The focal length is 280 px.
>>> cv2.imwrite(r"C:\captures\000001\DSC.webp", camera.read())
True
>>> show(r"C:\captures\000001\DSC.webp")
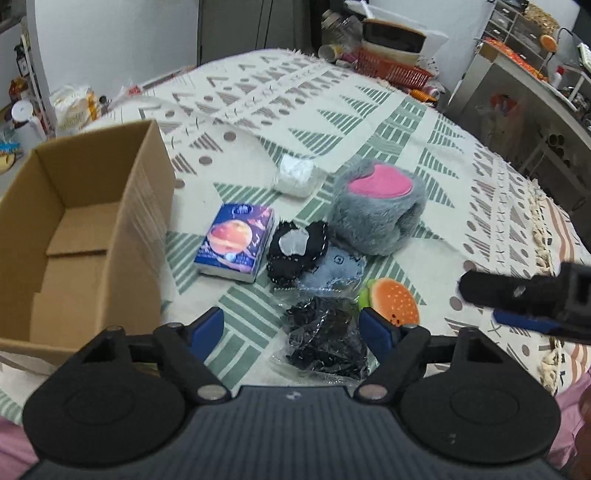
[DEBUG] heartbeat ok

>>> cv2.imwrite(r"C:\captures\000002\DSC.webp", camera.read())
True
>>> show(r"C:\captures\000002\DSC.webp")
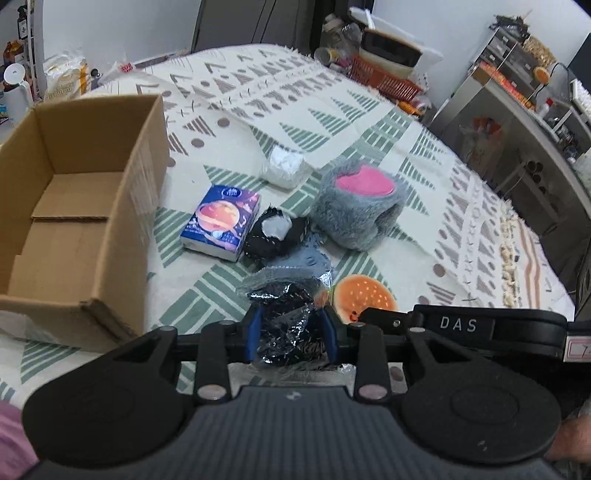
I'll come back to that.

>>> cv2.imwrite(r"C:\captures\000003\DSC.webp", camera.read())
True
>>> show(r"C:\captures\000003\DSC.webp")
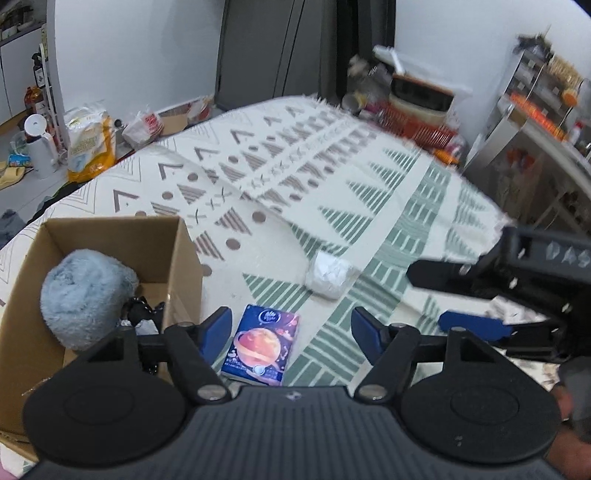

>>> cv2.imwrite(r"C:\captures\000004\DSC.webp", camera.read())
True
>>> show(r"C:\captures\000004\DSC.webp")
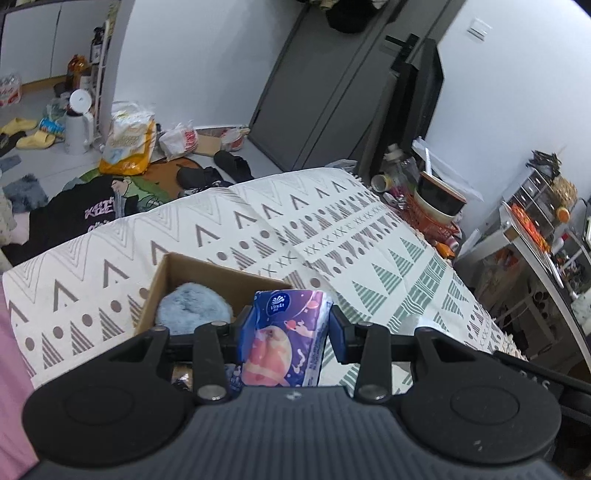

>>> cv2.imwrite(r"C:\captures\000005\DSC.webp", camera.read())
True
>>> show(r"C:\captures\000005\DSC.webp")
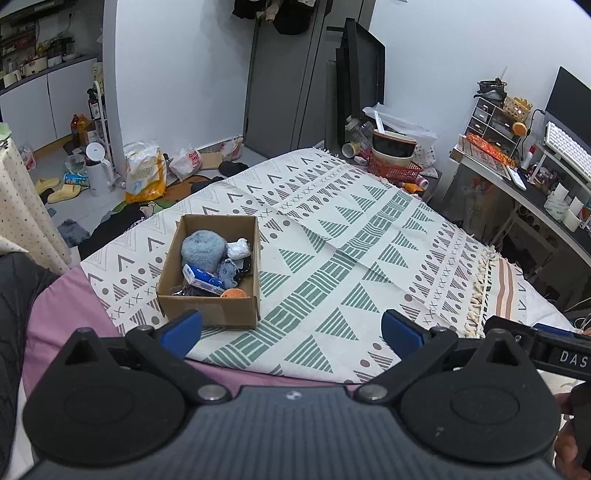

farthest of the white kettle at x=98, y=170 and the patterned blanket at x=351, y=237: The white kettle
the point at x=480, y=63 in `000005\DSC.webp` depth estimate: 738 mm
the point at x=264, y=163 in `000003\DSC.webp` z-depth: 412 mm
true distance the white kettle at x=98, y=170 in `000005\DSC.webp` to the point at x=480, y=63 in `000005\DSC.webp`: 1892 mm
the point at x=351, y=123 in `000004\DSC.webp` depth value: 1199 mm
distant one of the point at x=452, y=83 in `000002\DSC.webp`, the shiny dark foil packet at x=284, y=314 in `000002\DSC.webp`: The point at x=452, y=83 in `000002\DSC.webp`
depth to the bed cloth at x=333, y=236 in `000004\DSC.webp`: 551 mm
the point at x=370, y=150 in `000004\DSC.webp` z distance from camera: 794 mm
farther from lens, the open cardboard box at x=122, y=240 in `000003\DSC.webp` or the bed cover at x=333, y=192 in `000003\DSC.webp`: The bed cover
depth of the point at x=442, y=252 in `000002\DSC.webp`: 319 mm
